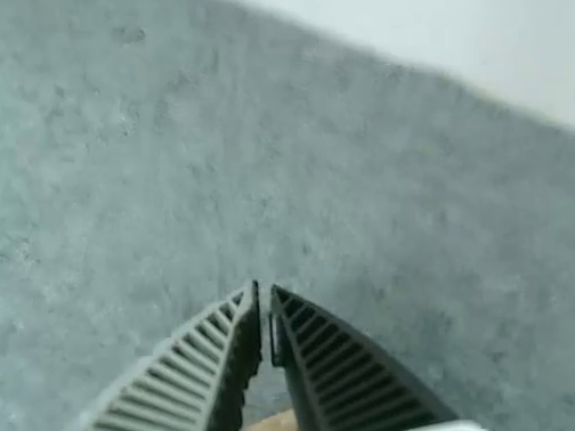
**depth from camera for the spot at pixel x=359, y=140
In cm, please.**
25.2 cm

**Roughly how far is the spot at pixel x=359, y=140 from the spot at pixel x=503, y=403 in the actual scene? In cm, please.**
13.4 cm

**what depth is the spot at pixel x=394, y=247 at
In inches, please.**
9.3 in

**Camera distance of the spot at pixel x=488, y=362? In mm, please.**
226 mm

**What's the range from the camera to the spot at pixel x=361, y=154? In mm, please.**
249 mm

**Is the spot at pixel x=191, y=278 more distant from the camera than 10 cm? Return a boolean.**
True

